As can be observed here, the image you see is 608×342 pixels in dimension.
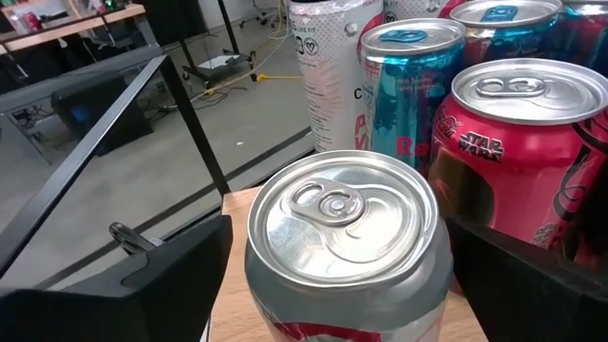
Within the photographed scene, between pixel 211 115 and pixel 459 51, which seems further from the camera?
pixel 211 115

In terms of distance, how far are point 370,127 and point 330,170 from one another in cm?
9.1

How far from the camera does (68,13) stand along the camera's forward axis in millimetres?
2308

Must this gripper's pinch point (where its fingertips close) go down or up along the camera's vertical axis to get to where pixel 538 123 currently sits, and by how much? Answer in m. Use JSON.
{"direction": "up", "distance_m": 0.038}

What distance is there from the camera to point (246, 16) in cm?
444.1

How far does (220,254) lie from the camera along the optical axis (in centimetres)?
9.6

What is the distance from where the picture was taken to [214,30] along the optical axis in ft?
12.521

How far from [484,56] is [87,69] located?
10.665 feet

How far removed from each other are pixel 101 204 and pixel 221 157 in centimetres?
76.6

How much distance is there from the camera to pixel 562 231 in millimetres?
140

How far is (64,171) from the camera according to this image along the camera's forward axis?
11.5 centimetres

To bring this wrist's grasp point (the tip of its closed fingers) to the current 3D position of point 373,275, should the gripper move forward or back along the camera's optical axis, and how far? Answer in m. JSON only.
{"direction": "back", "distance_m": 0.034}

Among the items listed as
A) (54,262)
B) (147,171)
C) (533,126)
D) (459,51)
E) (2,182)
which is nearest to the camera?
(533,126)

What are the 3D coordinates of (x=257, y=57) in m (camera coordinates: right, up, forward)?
(-0.547, 1.307, 3.435)

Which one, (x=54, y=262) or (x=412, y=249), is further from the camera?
(x=54, y=262)

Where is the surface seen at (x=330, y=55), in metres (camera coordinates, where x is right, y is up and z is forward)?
(0.014, 0.071, 0.184)

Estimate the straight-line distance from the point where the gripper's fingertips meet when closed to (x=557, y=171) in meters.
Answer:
0.087

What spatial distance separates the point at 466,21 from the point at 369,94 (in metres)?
0.063

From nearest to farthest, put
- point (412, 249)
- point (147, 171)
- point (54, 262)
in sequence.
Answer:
point (412, 249) → point (54, 262) → point (147, 171)

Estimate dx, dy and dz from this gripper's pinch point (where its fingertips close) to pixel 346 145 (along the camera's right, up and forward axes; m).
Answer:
(0.019, 0.040, 0.115)

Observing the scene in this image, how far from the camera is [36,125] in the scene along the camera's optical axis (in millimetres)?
2699

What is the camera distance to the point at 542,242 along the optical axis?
14.1 cm

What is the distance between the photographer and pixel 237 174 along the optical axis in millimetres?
1824

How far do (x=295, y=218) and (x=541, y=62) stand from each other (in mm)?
130

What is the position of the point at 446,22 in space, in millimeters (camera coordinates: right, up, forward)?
(75, 82, 164)

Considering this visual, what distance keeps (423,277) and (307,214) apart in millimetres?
35

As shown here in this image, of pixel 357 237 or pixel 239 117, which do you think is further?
pixel 239 117
